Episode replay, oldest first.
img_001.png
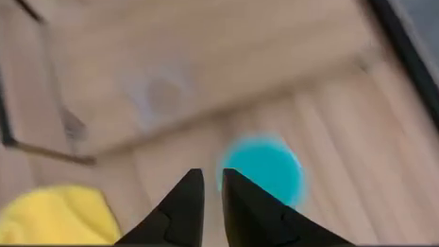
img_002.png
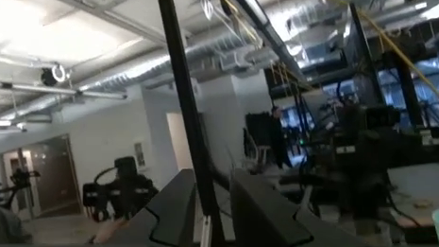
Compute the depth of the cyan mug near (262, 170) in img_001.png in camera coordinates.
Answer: ~32.5 cm.
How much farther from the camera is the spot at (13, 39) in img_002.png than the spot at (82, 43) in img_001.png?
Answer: 294.6 cm.
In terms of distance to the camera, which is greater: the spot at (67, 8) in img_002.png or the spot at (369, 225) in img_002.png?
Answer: The spot at (67, 8) in img_002.png.
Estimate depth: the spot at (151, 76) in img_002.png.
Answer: ~486.0 cm.
